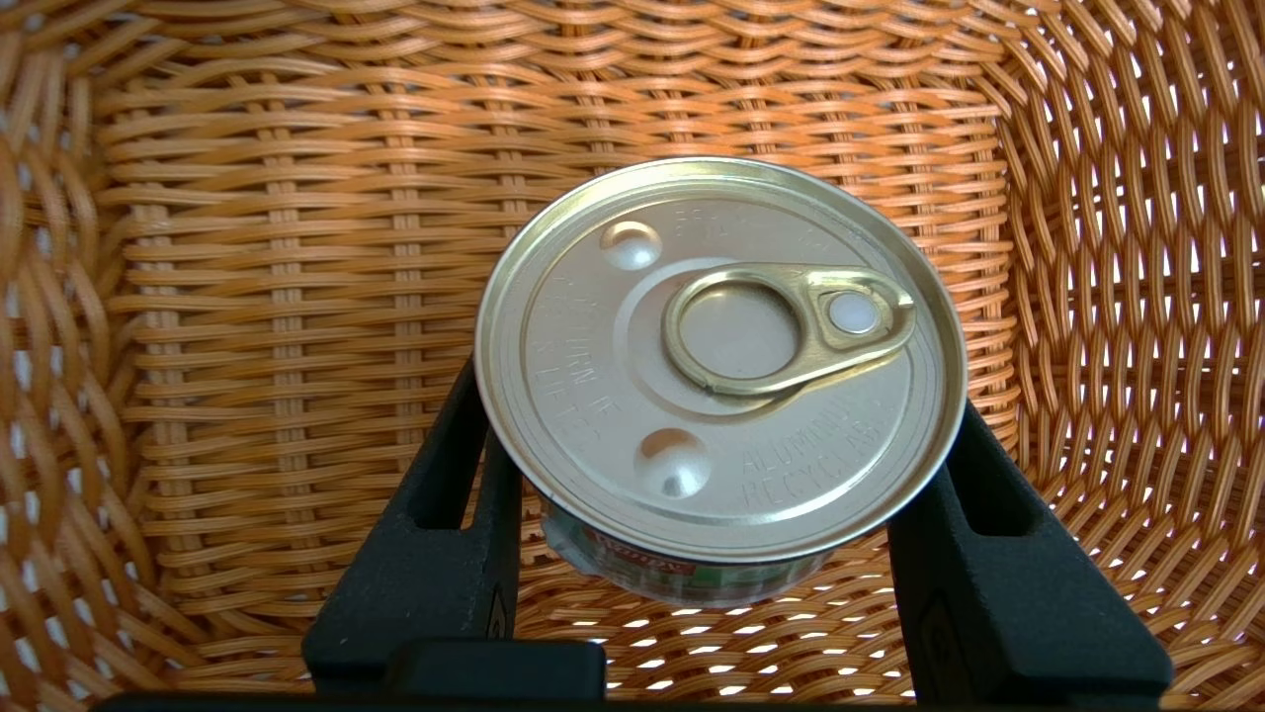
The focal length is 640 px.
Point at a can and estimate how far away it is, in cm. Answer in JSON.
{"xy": [722, 344], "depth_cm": 9.3}
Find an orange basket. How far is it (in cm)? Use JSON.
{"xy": [283, 159], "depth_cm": 13.5}
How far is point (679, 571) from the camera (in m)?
0.086
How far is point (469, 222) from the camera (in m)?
0.146
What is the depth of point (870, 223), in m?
0.103
